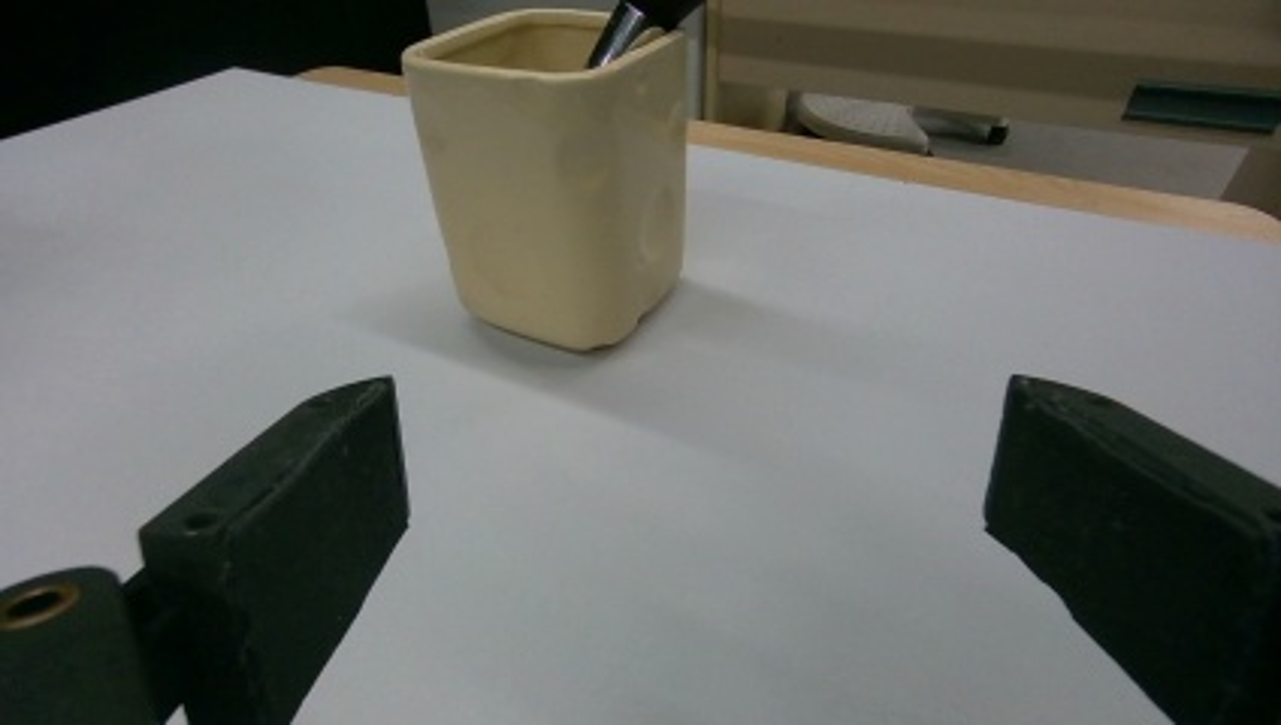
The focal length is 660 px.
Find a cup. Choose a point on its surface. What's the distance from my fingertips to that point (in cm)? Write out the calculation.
Where the fingertips would meet: at (690, 412), depth ≈ 11.2 cm
Cup: at (551, 167), depth ≈ 20.7 cm
Forward = object depth - fingertip depth = 20.7 - 11.2 = 9.5 cm
Right of the fingertips ≈ -3.6 cm
Down from the fingertips ≈ -7.0 cm
Total distance = √(forward² + right² + down²) = √(9.5² + (-3.6)² + (-7.0)²) = 12.3 cm
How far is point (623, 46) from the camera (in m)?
0.230
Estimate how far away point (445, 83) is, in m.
0.207
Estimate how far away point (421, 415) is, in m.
0.242
